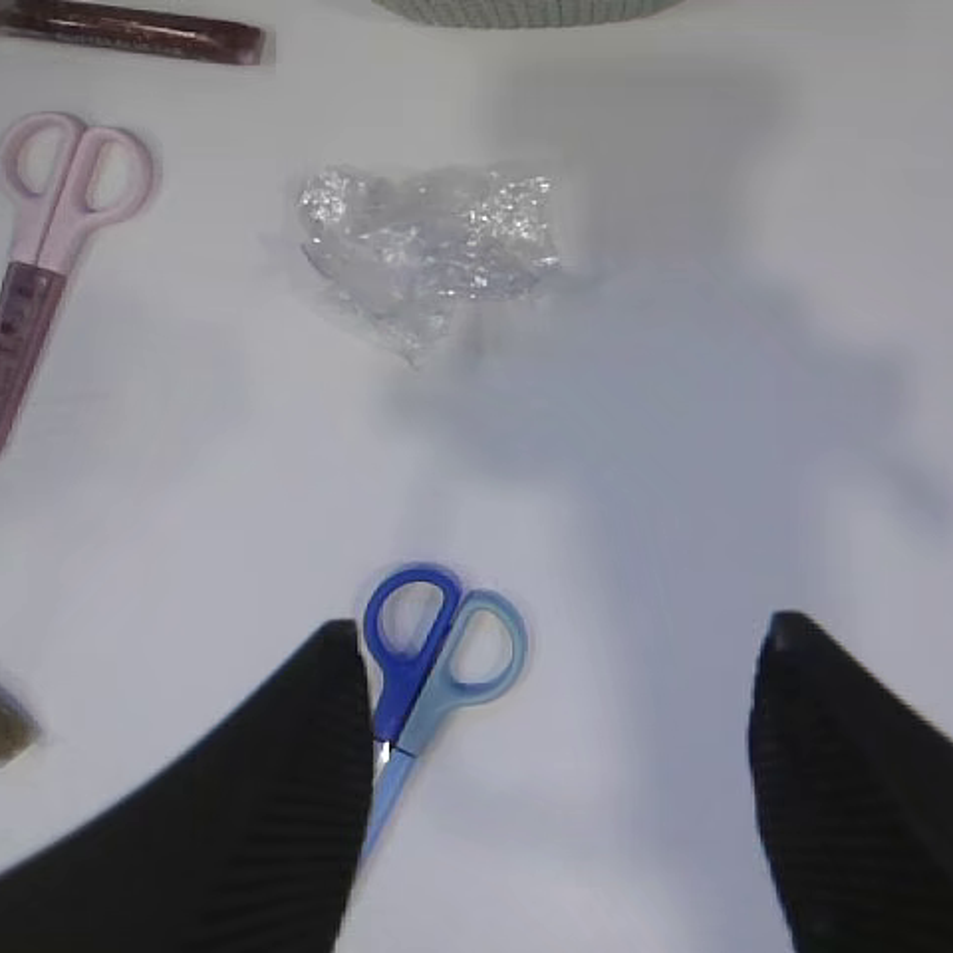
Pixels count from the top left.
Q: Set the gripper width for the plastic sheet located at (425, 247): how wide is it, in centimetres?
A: 8.3 centimetres.
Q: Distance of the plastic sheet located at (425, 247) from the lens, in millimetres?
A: 330 millimetres.
